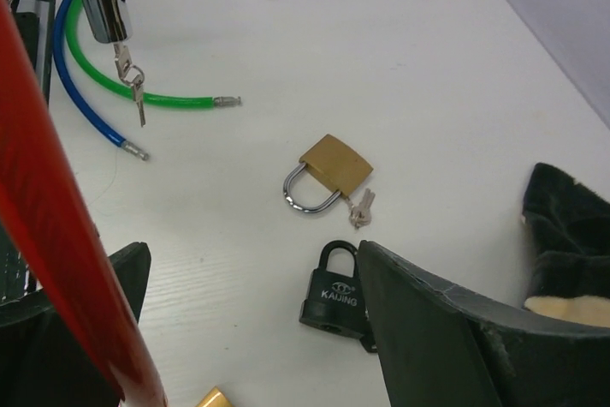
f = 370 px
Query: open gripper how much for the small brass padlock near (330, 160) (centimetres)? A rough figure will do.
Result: About 6cm across.
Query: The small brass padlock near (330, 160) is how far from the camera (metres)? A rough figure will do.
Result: Maybe 0.41m.
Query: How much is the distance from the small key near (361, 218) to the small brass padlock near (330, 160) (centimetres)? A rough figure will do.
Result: It's about 7cm.
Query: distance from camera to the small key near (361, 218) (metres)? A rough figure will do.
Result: Maybe 0.39m.
